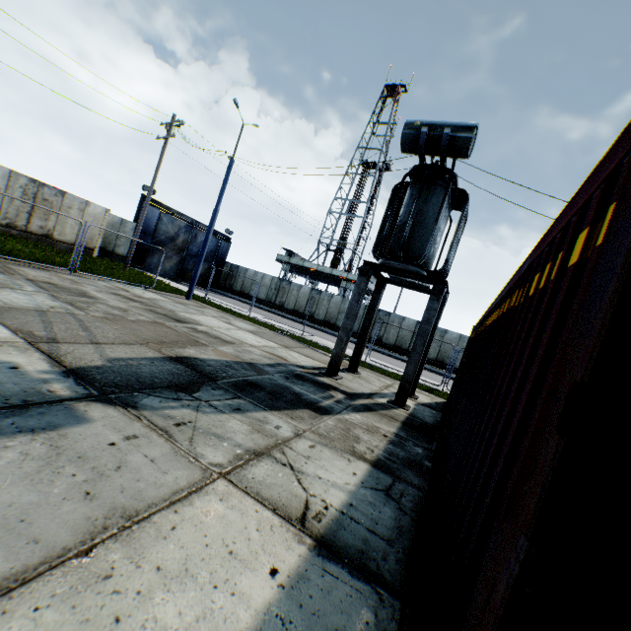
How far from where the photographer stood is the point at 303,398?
21.3 feet

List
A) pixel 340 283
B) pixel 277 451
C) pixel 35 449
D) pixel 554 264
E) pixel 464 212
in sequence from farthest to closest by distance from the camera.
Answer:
pixel 340 283, pixel 464 212, pixel 277 451, pixel 35 449, pixel 554 264

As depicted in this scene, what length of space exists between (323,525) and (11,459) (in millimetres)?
2648

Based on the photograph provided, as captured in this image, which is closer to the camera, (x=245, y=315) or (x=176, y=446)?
(x=176, y=446)

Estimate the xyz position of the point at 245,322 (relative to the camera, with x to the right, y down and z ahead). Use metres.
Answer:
(-3.42, 0.36, 15.30)

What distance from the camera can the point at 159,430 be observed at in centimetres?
360

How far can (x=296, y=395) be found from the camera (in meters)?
6.55

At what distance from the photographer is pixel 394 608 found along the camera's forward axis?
7.55ft

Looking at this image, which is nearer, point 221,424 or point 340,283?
point 221,424

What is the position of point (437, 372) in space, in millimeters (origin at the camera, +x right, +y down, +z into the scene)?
(9305, 4332, 24109)

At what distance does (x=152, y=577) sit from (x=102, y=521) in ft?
1.93

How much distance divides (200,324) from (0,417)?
8088mm

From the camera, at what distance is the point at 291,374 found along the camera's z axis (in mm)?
8234

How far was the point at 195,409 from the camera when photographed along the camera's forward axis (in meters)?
4.41

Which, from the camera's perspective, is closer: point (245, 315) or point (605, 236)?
point (605, 236)

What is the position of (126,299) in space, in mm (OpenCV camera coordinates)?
(-6672, -575, 11148)

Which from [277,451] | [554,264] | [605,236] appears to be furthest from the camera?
[277,451]

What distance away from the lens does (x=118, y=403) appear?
389 cm

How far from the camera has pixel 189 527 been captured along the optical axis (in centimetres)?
241

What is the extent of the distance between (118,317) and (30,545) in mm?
7184

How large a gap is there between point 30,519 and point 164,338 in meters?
5.84

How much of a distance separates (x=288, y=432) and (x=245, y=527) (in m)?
2.09

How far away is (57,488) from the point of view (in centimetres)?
237
